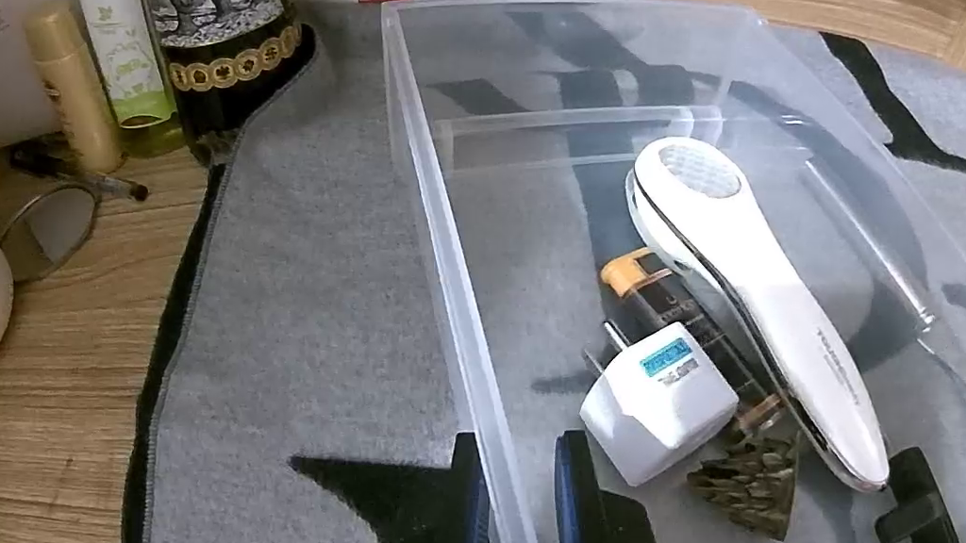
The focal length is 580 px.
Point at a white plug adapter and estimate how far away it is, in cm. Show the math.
Position in the image: (657, 403)
Endpoints: (618, 352), (691, 452)
Size in the image = sqrt((691 - 618)^2 + (452 - 352)^2) = 124 px
Physical size ≈ 3.3 cm
Distance from the camera = focal length * physical size / size in the image = 580 * 3.3 / 124 = 15.4 cm
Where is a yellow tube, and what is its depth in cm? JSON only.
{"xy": [73, 83], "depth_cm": 20.7}
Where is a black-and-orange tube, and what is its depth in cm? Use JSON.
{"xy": [648, 300], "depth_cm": 19.4}
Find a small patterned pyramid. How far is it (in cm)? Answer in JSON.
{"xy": [752, 488], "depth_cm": 15.2}
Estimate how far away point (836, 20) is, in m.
0.42
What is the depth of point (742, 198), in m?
0.20
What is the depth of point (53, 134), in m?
0.24
